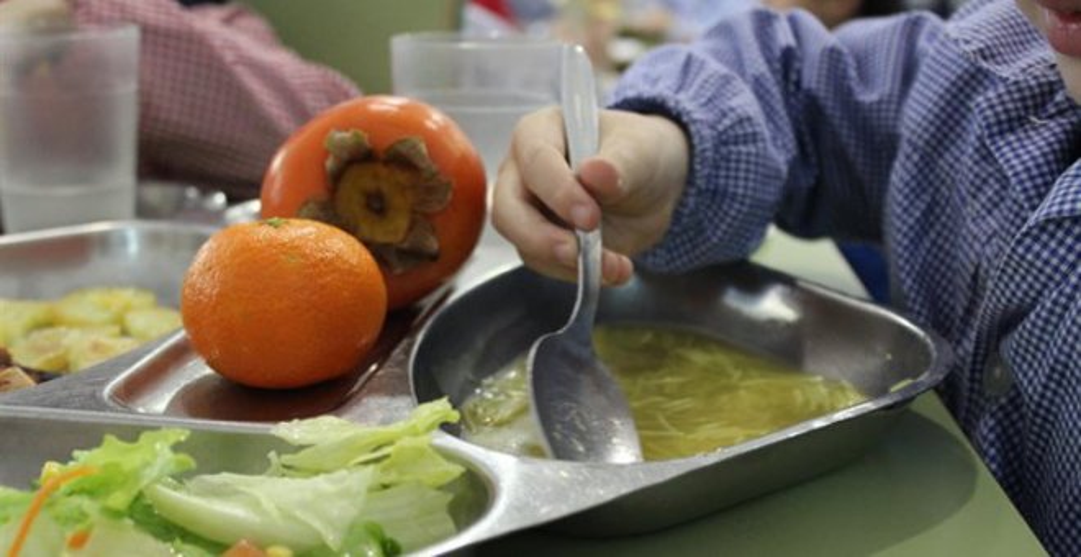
nearer item, the surface at (220,289) vs the plastic cup at (479,82):
the surface at (220,289)
range to the persimmon at (387,187):
707 millimeters
nearest pick (the metal spoon, the blue checked sleeve at (778,128)):
the metal spoon
the surface at (1042,353) depth estimate:
669 millimeters
the surface at (343,326)/the surface at (857,208) farther from lens:
the surface at (857,208)
the blue checked sleeve at (778,128) ↔ the plastic cup at (479,82) distance:
154 millimeters
